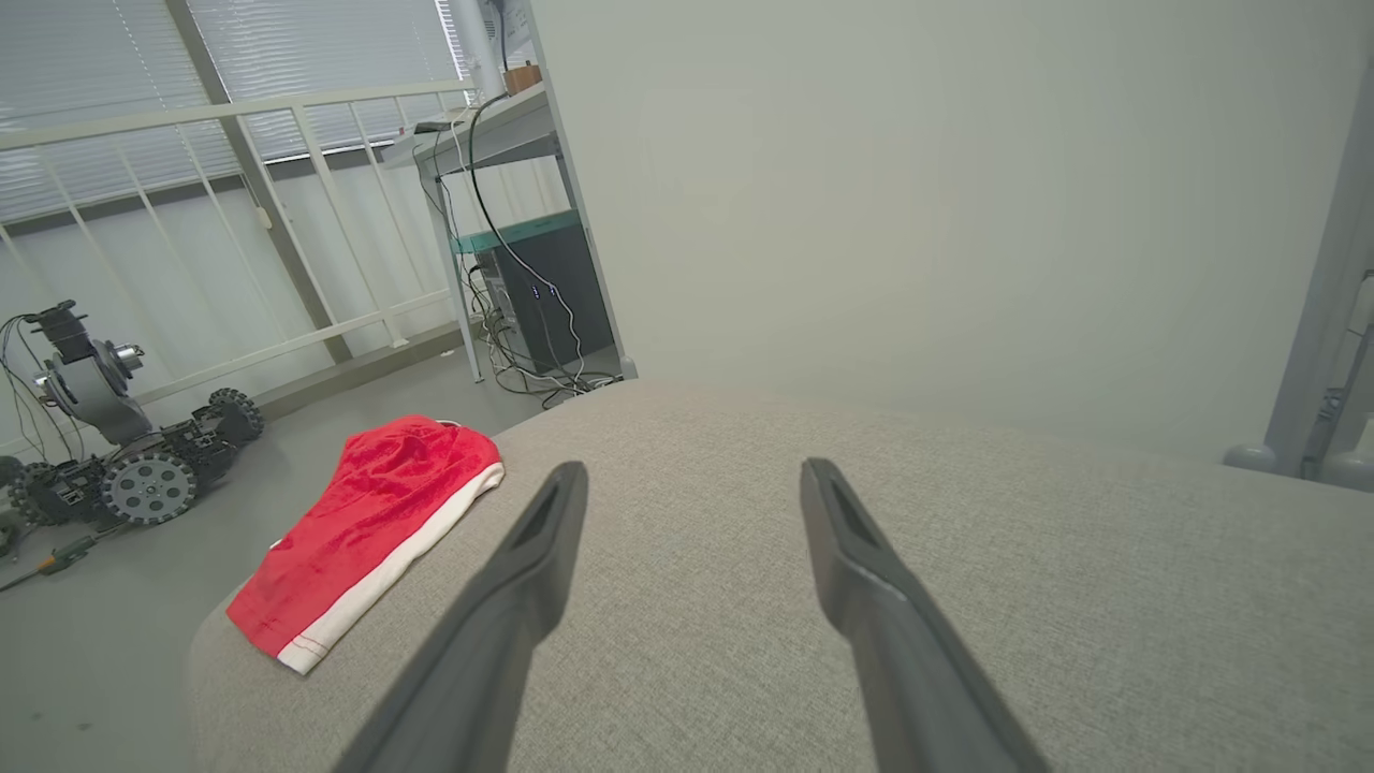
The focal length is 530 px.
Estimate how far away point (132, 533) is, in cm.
139.4
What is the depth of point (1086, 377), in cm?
56.9
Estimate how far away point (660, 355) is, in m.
1.064
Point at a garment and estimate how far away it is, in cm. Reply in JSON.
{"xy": [417, 470], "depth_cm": 45.5}
